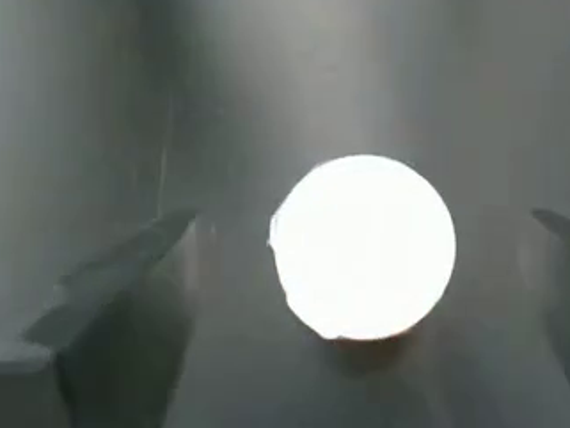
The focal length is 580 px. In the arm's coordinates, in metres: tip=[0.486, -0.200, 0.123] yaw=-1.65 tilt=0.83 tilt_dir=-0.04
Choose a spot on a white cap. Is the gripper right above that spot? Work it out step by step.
White cap: pixel (363, 244)
Spot straight below the gripper: (362, 280)
Error right in the picture ≈ 0.000 m
Error up in the picture ≈ 0.009 m
Picture right, in the arm's axes = (cos(yaw), sin(yaw)) = (cos(-1.65), sin(-1.65)) = (-0.079, -0.997)
Picture up, in the arm's axes = (-sin(yaw), cos(yaw)) = (0.997, -0.079)
Move = error right * picture right + error up * picture up = 0.000 * (-0.079, -0.997) + 0.009 * (0.997, -0.079) = (0.009, -0.001) m
Target = tip + move = (0.486, -0.200) + (0.009, -0.001) = (0.495, -0.201) m
Distance to move = sqrt(0.009^2 + (-0.001)^2) = 0.009 m
Lined up (within 0.02 m)? 0.009 < 0.02, so yes
